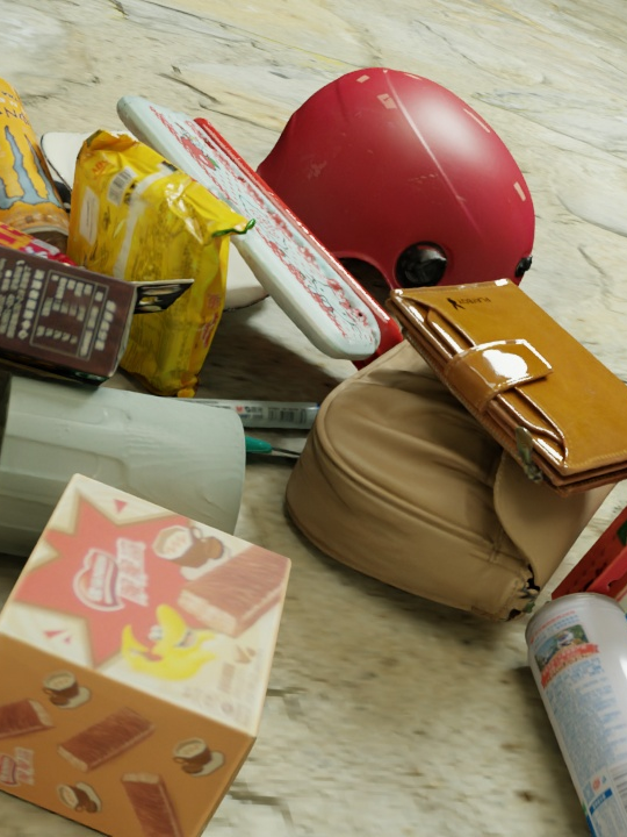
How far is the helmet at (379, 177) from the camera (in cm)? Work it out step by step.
Opposite edges: (260, 177), (524, 177)
Actual size ≈ 20.8 cm
Size in pixels = 524 - 260 = 264 px
Focal length ≈ 1070 px
Distance from the camera = focal length · actual size / size in pixels = 1070 · 20.8 / 264 = 84.3 cm
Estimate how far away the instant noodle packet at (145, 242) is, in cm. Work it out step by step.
Opposite edges: (150, 147), (150, 392)
Actual size ≈ 13.6 cm
Size in pixels = 392 - 147 = 245 px
Distance from the camera = focal length · actual size / size in pixels = 1070 · 13.6 / 245 = 59.4 cm
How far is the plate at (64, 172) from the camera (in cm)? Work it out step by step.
Opposite edges: (40, 136), (258, 301)
Actual size ≈ 18.1 cm
Size in pixels = √((258 - 40)² + (301 - 136)²) = 273 px
Distance from the camera = focal length · actual size / size in pixels = 1070 · 18.1 / 273 = 70.9 cm
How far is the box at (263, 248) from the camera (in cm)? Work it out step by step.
Opposite edges: (139, 96), (377, 358)
Actual size ≈ 21.4 cm
Size in pixels = √((377 - 139)² + (358 - 96)²) = 354 px
Distance from the camera = focal length · actual size / size in pixels = 1070 · 21.4 / 354 = 64.7 cm
